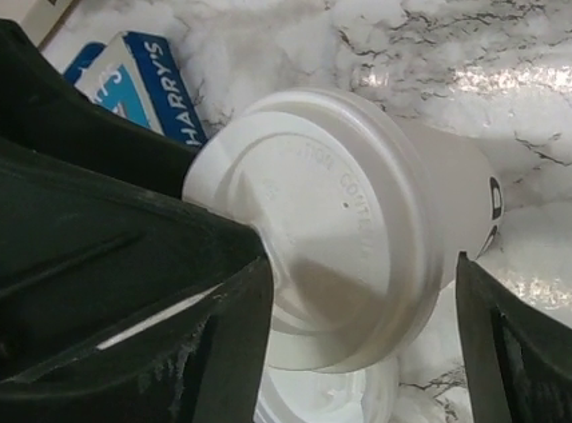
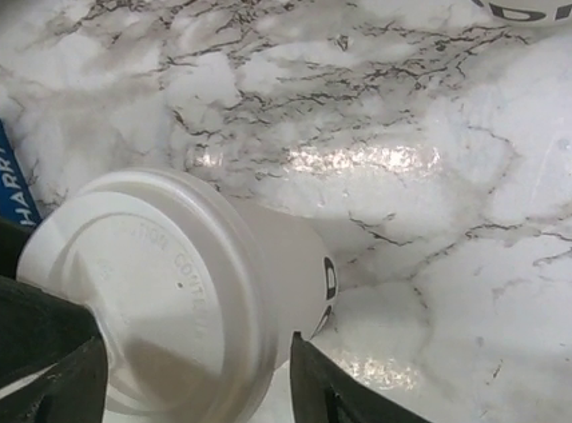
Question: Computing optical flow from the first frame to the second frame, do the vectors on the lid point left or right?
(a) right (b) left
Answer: (b)

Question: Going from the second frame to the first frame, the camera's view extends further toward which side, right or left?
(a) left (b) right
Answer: (a)

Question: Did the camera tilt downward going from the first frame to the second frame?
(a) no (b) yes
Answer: (a)

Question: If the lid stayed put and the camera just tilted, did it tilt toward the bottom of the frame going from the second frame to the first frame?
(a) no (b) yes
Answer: (b)

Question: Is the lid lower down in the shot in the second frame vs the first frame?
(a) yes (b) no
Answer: (a)

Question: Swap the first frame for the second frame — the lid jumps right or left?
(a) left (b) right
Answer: (a)

